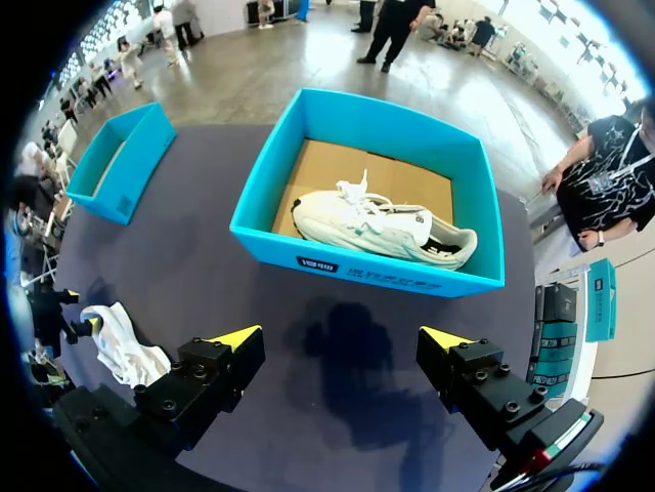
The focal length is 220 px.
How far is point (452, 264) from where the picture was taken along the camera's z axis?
0.959ft

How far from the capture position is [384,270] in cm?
25.7

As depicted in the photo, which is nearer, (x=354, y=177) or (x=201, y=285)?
(x=201, y=285)

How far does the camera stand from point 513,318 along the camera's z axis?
37.4cm

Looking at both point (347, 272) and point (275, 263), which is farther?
point (275, 263)

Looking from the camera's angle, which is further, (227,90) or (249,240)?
(227,90)

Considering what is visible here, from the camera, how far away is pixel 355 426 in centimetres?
28.8

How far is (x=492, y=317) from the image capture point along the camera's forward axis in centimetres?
37.0

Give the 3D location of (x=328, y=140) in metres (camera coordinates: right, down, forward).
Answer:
(-0.031, -0.243, 0.428)

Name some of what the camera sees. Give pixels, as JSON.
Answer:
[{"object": "sneaker", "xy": [123, 343]}]

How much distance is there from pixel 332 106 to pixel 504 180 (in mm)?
2086

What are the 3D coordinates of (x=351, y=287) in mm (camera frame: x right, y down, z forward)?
(16, 60, 360)

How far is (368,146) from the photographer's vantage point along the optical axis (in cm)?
42.2

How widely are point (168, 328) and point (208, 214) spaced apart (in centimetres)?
24.3

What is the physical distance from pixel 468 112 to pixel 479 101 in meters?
0.683

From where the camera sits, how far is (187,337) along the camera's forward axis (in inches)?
11.77

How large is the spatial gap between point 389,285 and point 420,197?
206mm

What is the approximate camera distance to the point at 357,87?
1.714 meters
